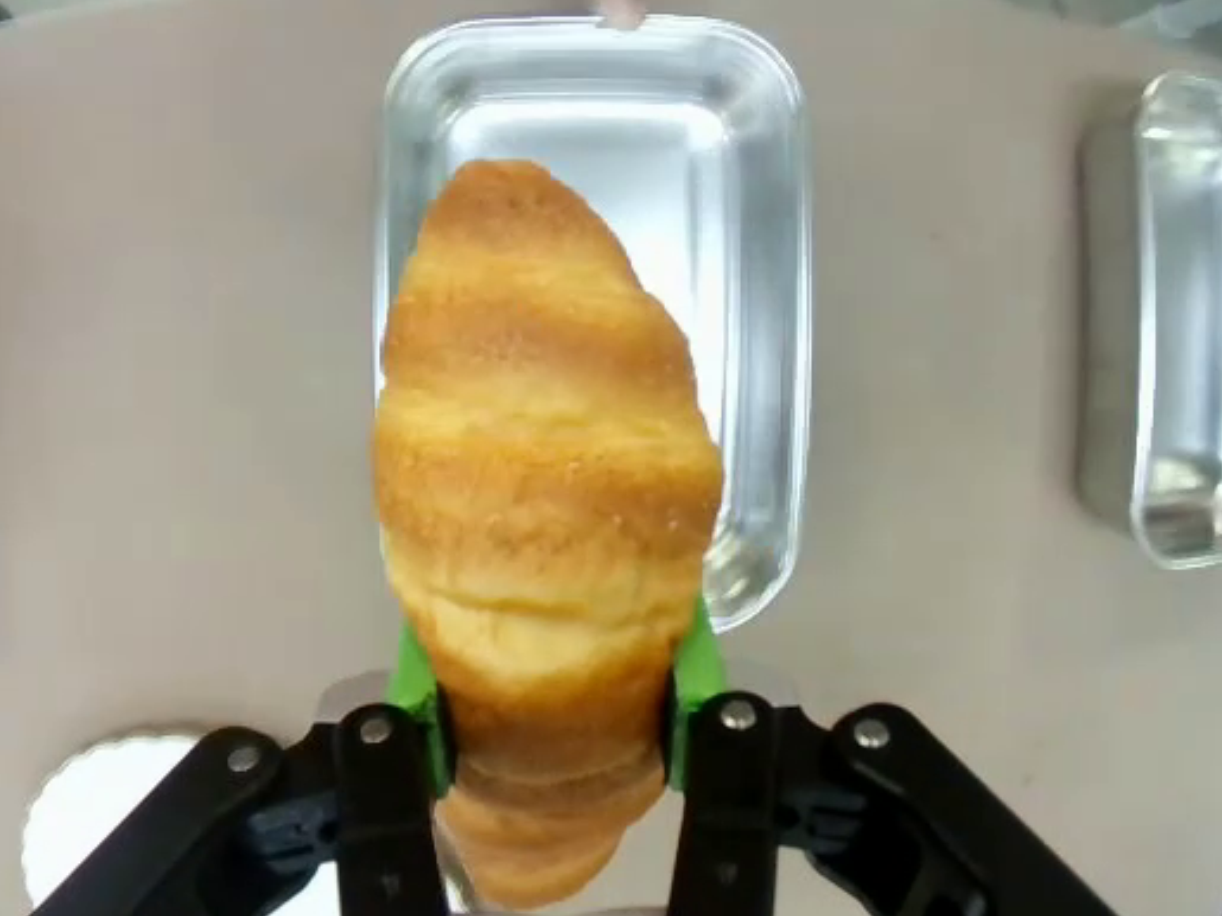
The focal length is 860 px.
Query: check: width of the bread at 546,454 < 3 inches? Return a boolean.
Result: true
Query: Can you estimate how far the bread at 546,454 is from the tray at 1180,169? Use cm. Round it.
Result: roughly 35 centimeters
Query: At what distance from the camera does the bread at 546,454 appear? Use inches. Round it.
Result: roughly 4 inches
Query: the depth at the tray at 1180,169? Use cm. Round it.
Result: roughly 29 centimeters
